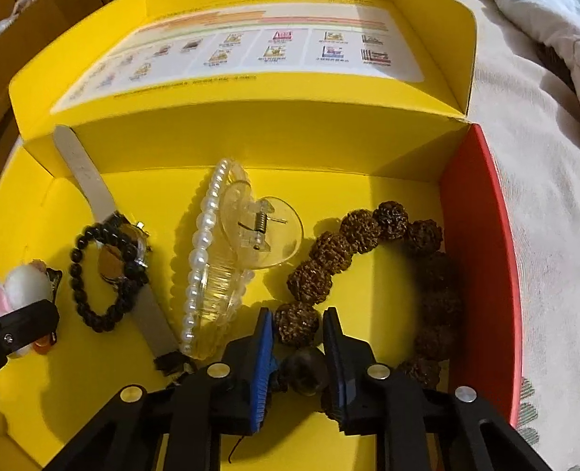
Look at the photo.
How far does the camera sit from the spot at pixel <256, 272>? -> Its depth is about 14.4 cm.
How far does the camera sit from the spot at pixel <174, 467>? -> Its depth is about 4.1 cm.
How far does the camera sit from the spot at pixel <73, 284>? -> Its depth is about 14.6 cm.
How far does the camera sit from the red wall at pixel <476, 234>? -> Its depth is about 11.1 cm.
How far does the camera sit from the spot at pixel <284, 454>? -> Its depth is about 10.6 cm.
How far does the camera sit from the spot at pixel <342, 363>? -> Its depth is about 7.9 cm.
What is the depth value of the spot at pixel <426, 85>? -> Maybe 13.0 cm.
Is the spot at pixel <101, 110> nearer than 30 cm to the camera or not? (Y/N) -> Y.
